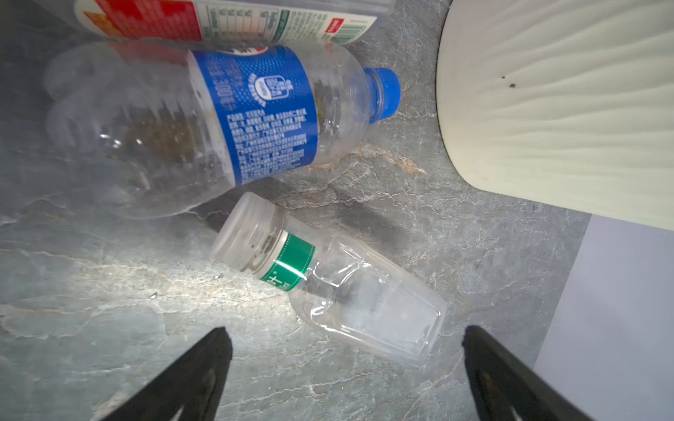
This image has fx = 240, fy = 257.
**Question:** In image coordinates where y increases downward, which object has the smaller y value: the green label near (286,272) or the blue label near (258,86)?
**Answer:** the blue label

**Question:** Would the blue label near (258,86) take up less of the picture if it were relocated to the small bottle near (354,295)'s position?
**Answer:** yes

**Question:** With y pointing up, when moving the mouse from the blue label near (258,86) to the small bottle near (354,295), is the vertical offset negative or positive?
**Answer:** negative

